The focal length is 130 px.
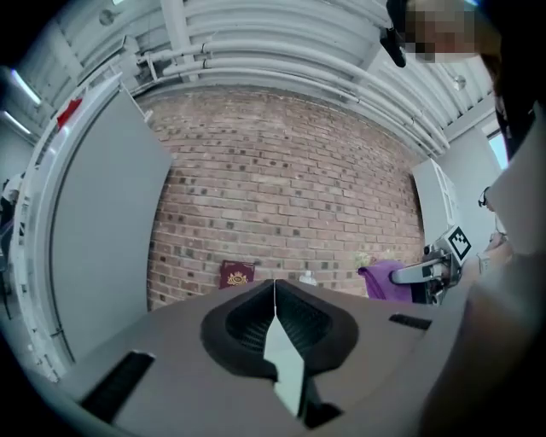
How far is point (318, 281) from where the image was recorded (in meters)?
0.664

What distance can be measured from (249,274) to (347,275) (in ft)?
1.935

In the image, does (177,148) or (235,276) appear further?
(177,148)

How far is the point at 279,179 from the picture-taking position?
75.5cm

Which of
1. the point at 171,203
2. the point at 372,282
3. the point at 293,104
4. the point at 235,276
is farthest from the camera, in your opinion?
the point at 293,104

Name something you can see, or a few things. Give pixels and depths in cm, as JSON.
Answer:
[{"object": "cloth", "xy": [380, 280], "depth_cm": 18.4}]

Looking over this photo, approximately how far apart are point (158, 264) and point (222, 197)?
0.542 metres

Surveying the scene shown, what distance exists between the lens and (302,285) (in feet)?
0.320

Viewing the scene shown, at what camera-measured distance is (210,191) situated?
688 mm

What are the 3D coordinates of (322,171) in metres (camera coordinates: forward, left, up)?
(0.809, -0.335, 0.313)

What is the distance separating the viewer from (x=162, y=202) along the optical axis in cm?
63.6

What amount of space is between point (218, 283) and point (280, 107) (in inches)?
53.32

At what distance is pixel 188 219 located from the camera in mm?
643

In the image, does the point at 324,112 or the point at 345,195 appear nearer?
the point at 345,195

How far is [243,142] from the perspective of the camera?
77.8 centimetres

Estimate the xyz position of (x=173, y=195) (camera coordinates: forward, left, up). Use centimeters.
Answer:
(65.4, 59.0, 12.9)

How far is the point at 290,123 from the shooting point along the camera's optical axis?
867 millimetres

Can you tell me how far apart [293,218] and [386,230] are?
2.517ft
